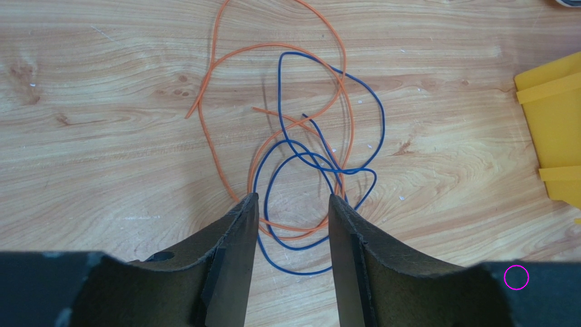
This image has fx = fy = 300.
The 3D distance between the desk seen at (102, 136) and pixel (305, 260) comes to 0.166 metres.
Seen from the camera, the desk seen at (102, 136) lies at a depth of 0.190 metres.
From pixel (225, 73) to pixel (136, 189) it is 0.103 metres.
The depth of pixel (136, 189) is 0.193 metres.
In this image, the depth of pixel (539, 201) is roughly 0.325 metres.
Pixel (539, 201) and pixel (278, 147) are 0.307 metres apart.
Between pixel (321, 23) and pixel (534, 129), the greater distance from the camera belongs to pixel (534, 129).
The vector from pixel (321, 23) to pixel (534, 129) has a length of 0.267 metres.
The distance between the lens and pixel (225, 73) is 0.221 metres.
